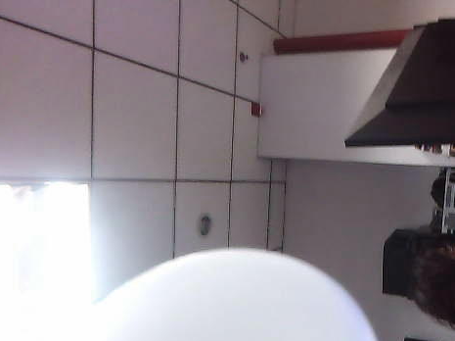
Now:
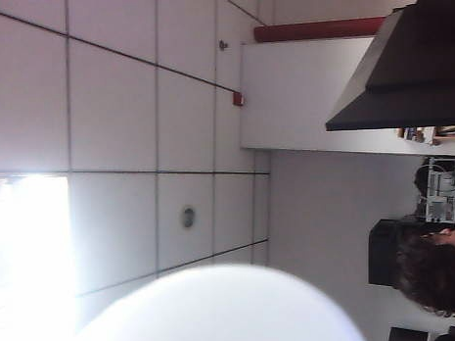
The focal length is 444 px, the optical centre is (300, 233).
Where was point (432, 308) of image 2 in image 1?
[448, 321]
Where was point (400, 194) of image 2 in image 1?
[416, 205]
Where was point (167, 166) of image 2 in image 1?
[186, 174]
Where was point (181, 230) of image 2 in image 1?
[197, 238]
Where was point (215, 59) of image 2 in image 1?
[235, 70]
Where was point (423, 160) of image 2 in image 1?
[439, 171]
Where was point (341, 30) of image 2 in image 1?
[359, 42]
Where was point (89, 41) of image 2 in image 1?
[114, 53]
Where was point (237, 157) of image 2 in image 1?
[254, 166]
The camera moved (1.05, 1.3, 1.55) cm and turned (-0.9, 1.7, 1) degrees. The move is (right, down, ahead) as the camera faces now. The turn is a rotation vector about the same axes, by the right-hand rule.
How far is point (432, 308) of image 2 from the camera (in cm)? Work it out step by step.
Same point in image 1: (448, 321)
Lens distortion: small
Corrected for the turn = (448, 321) rotated by (0.9, -1.7, -1) degrees = (435, 311)
Disparity in x = 435 − 432 = 3 px, too small to triangulate
Estimated depth ≈ 147.3 cm
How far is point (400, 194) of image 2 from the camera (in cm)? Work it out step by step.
Same point in image 1: (416, 205)
Lens distortion: small
Corrected for the turn = (416, 205) rotated by (0.9, -1.7, -1) degrees = (402, 196)
Disparity in x = 402 − 400 = 2 px, too small to triangulate
Estimated depth ≈ 347.3 cm
